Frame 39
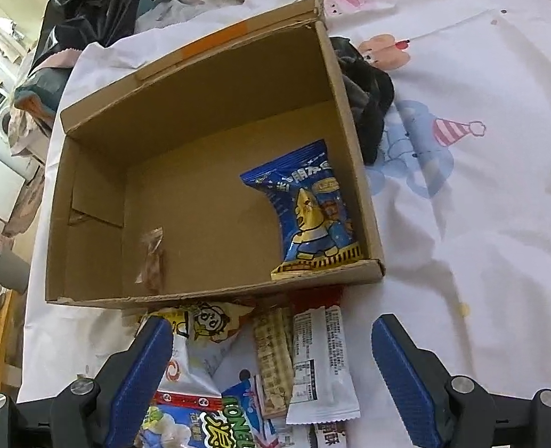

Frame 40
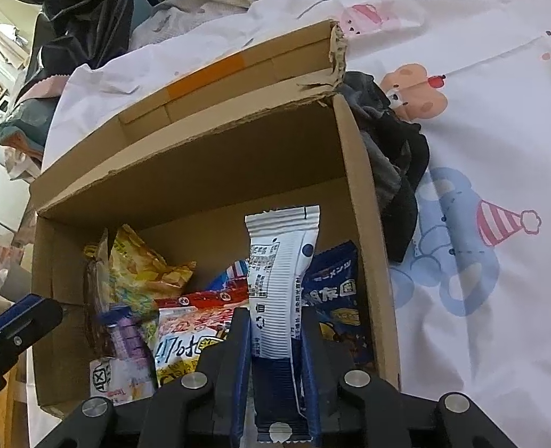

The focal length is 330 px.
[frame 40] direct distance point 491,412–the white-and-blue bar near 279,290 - 16.0cm
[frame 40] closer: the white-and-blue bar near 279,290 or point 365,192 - the white-and-blue bar near 279,290
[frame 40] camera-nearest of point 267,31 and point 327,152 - point 327,152
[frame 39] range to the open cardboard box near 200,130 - 33.1cm
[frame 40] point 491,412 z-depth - 14.3cm
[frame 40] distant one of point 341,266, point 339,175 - point 339,175
